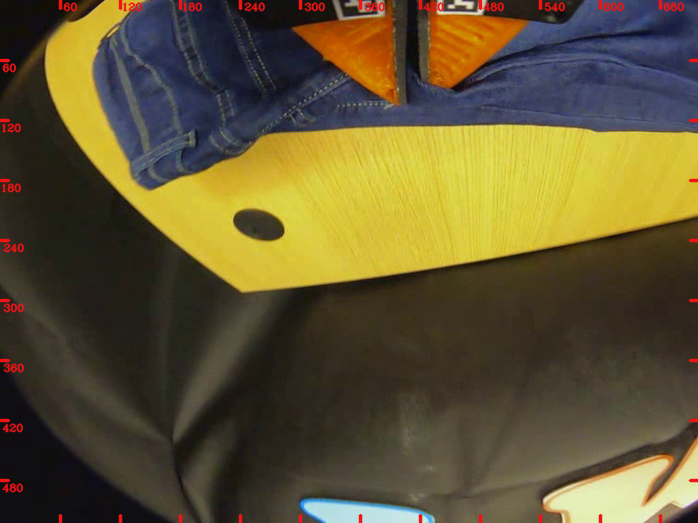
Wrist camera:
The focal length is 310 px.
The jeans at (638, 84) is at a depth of 0.088 m.
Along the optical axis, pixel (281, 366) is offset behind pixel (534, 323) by 0.138 m.
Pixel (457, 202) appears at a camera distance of 0.264 m.
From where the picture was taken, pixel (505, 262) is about 0.350 m away.
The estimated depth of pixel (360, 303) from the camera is 0.423 m.
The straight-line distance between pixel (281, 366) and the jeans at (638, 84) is 0.545 m.
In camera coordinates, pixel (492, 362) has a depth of 0.292 m.
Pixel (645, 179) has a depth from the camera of 0.187 m.
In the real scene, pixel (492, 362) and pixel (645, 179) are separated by 0.293 m, point to point.
